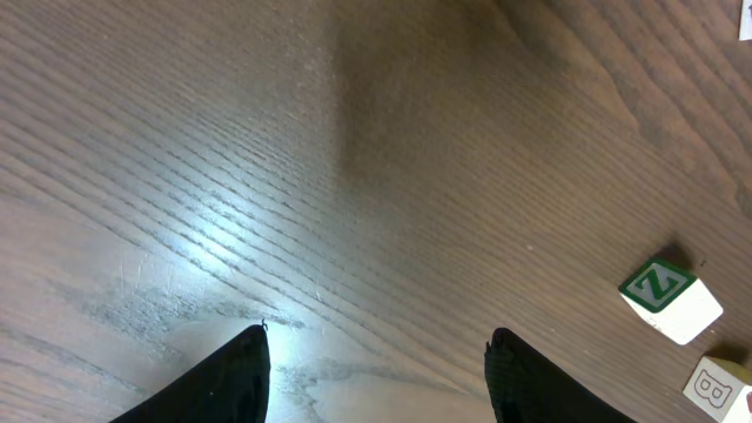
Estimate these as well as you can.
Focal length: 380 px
Q: Does the end effector need a leftward or rightward shift to align with the green-edged block?
A: right
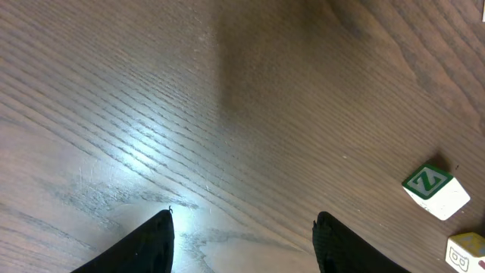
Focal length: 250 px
Q: Does the end effector need a leftward or rightward shift to align with the whitish block seen at (432,186)?
A: right
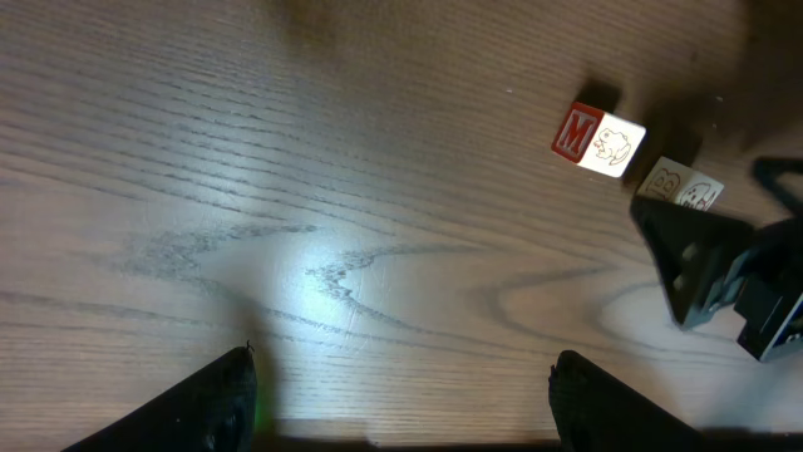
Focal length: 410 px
Q: Does the end effector need a leftward or rightward shift to align with the block seen at (597,138)?
A: right
